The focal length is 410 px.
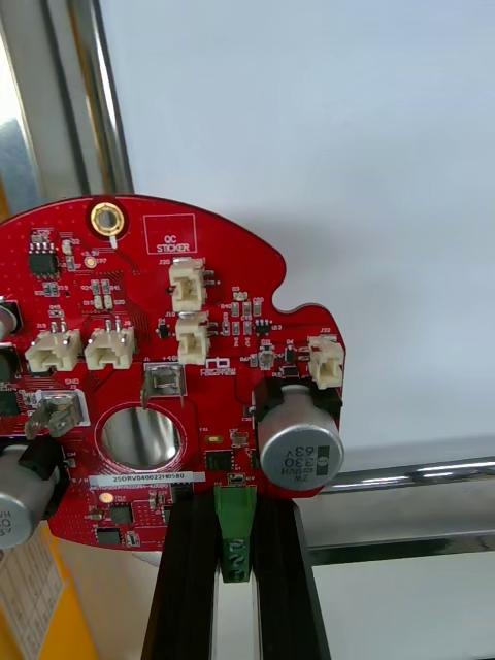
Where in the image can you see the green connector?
[234,546]

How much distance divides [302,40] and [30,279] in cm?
10.2

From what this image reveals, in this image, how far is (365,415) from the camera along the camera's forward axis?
0.168 m

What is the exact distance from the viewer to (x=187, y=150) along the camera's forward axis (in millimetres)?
127

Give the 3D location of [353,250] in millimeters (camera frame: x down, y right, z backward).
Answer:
(-24, 40, -141)

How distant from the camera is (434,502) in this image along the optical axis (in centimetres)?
16.7

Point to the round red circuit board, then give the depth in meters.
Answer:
(174, 351), 0.090 meters

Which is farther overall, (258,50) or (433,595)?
(433,595)

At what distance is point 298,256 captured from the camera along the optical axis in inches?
5.58

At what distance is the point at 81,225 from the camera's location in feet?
0.260

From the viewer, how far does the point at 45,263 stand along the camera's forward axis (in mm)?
82

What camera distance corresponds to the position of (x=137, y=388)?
93mm

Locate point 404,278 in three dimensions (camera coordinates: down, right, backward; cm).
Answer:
(-1.5, 6.0, -14.6)

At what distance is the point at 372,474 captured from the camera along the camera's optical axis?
177mm

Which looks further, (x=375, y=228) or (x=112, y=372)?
(x=375, y=228)

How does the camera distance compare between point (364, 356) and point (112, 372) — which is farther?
point (364, 356)

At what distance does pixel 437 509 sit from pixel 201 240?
154 mm

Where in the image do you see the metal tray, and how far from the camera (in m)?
(414,476), 0.175 m

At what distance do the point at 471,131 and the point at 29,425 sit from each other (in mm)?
153
